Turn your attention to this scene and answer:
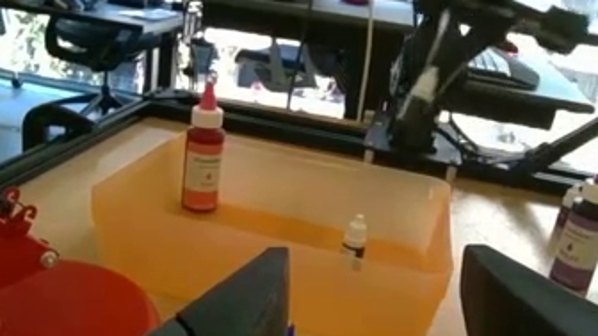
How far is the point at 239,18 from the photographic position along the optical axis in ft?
3.713

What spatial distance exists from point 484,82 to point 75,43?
1582mm

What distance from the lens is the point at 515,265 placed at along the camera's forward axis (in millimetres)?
93

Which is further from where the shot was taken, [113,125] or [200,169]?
[113,125]

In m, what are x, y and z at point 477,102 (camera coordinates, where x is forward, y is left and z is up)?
(1.045, -0.327, 0.120)

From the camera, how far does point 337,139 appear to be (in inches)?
30.81

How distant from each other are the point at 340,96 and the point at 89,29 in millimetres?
1292

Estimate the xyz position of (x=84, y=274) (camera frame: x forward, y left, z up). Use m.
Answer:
(0.370, 0.137, -0.068)

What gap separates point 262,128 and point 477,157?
296 mm

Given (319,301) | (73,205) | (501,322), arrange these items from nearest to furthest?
1. (501,322)
2. (319,301)
3. (73,205)

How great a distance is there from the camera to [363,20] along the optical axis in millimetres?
1075

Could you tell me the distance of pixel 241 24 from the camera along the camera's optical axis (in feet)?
3.734

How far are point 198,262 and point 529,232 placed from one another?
396 mm

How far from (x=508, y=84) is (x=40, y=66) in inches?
121.03

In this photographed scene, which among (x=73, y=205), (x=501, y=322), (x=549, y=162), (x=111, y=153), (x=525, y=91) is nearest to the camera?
(x=501, y=322)

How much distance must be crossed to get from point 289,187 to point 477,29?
0.734 feet

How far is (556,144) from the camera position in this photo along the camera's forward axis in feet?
2.415

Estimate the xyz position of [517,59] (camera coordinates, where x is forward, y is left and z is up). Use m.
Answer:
(1.330, -0.508, 0.253)

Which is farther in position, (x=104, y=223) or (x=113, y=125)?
(x=113, y=125)

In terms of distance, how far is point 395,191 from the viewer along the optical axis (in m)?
0.536

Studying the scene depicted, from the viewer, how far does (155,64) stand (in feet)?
7.928

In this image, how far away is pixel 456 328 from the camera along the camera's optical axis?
0.428 meters

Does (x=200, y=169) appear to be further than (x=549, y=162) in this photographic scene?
No
